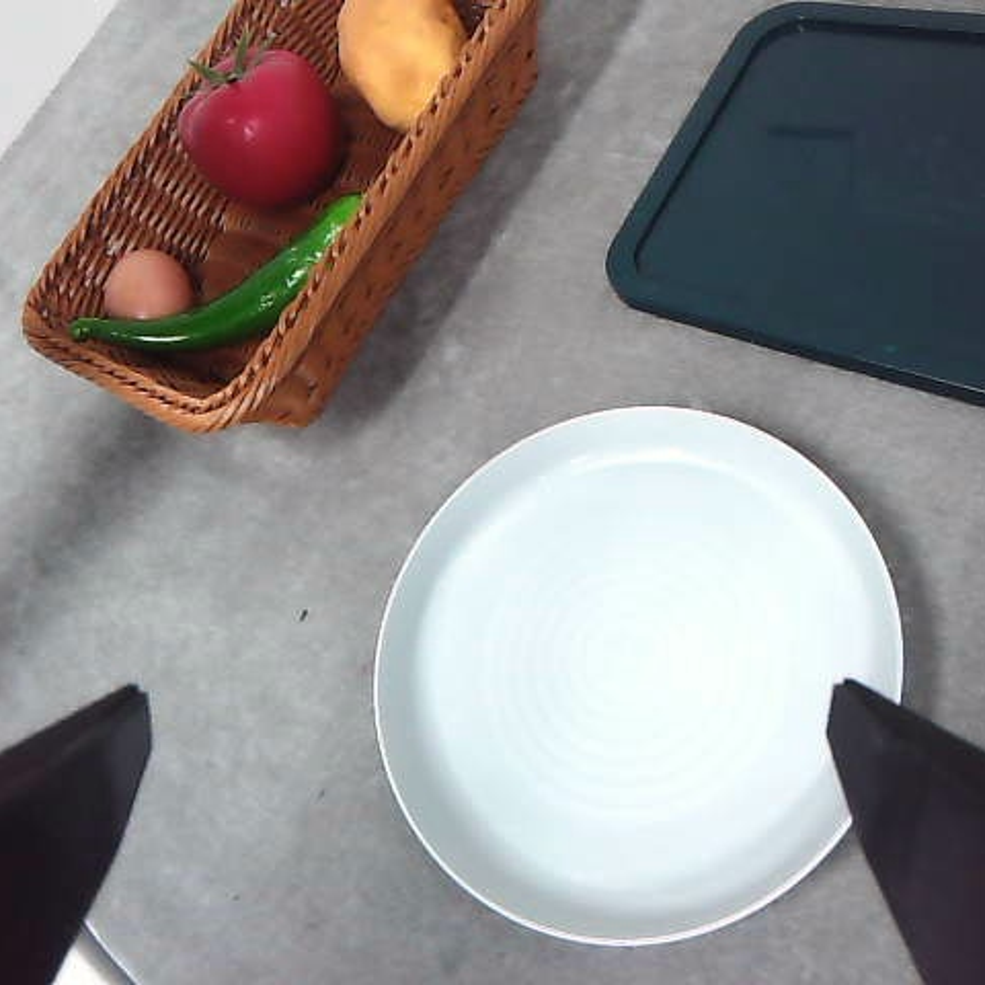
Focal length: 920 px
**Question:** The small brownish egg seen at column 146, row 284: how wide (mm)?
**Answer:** 43 millimeters

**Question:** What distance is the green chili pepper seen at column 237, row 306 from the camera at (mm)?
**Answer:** 453 millimeters

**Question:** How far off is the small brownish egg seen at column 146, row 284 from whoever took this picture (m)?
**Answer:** 0.477 meters

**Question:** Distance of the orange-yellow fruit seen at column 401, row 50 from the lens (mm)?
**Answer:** 435 millimeters

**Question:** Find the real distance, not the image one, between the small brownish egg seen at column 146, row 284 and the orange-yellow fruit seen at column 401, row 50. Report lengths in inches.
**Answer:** 6.8 inches

